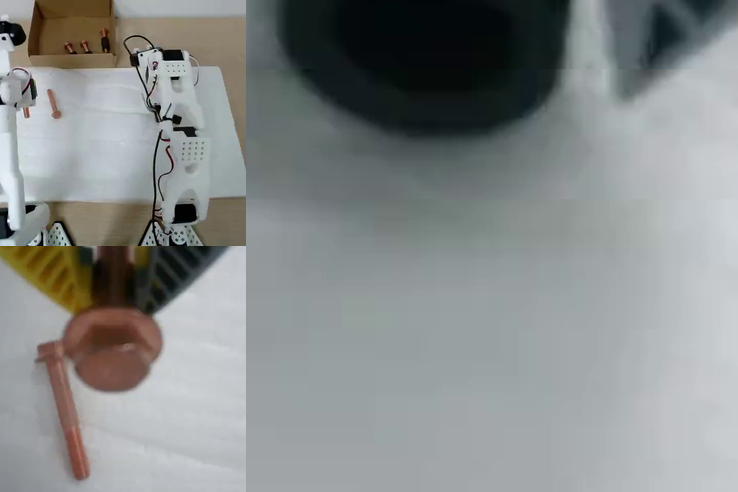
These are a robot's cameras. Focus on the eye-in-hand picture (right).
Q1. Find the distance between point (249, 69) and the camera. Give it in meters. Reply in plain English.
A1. Along the camera's viewing axis, point (249, 69) is 0.109m out.

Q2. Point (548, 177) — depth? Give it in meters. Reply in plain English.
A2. Point (548, 177) lies at roughly 0.118m from the camera.

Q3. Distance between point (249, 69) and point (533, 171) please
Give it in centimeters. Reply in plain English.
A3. The real-world distance between point (249, 69) and point (533, 171) is approximately 3.7cm.

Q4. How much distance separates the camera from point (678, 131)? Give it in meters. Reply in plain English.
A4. Looking through the camera, point (678, 131) is about 0.115m away.

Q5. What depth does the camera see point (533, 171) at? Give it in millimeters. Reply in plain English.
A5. Relative to the camera, point (533, 171) sits at a depth of 117mm.

